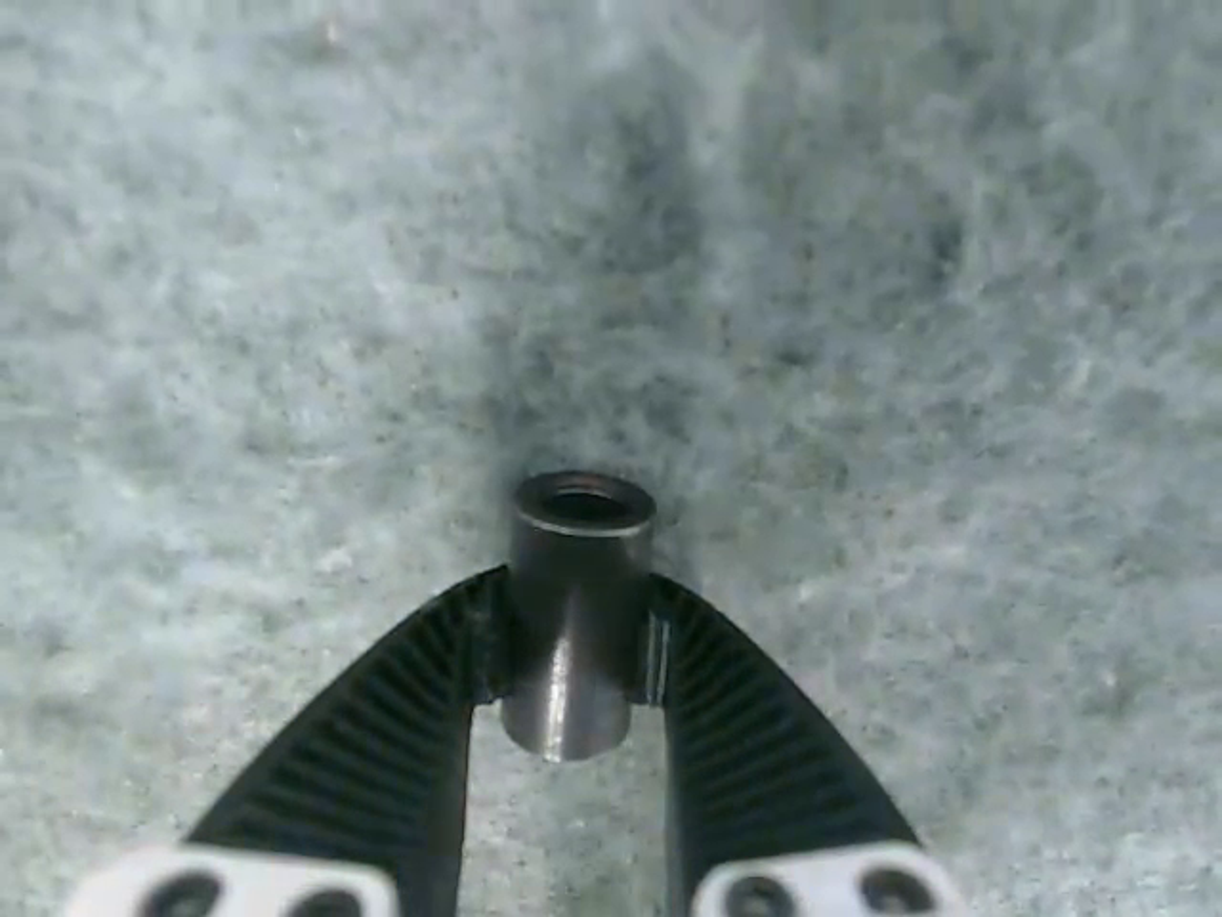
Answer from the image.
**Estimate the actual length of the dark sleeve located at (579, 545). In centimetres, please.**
close to 3.9 cm

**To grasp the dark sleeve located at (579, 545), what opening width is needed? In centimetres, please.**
Approximately 1.8 cm.

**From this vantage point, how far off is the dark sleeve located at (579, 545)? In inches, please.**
Estimated at 4.1 in.

